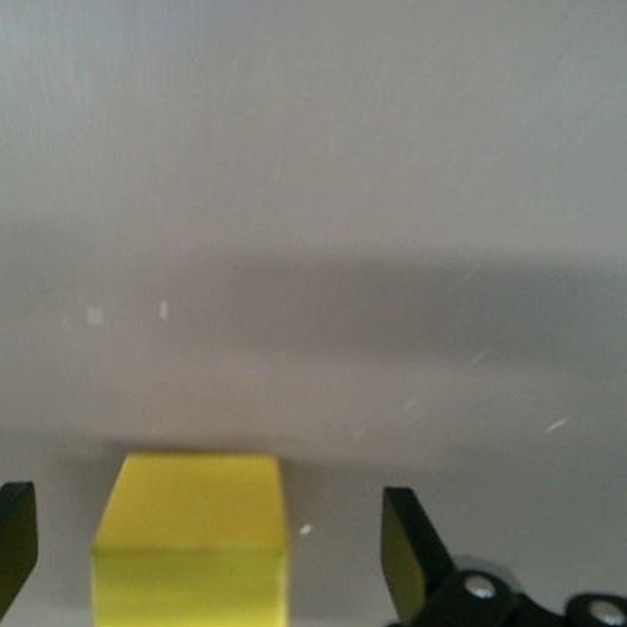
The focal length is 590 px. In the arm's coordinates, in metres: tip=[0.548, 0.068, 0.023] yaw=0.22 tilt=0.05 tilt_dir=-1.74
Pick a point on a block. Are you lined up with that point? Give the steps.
Block: pixel (190, 542)
Going straight down, the gripper lands at: (214, 501)
Error right in the image: about -0.006 m
Error up in the image: about -0.002 m
Image right, in the arm's axes = (cos(yaw), sin(yaw)) = (cos(0.22), sin(0.22)) = (0.976, 0.218)
Image up, in the arm's axes = (-sin(yaw), cos(yaw)) = (-0.218, 0.976)
Move = error right * image right + error up * image up = -0.006 * (0.976, 0.218) + (-0.002) * (-0.218, 0.976) = (-0.005, -0.003) m
New position = tip + move = (0.548, 0.068) + (-0.005, -0.003) = (0.543, 0.065) m
Length of the move = sqrt((-0.005)^2 + (-0.003)^2) = 0.006 m
Lined up (within 0.02 m)? 0.006 < 0.02, so yes
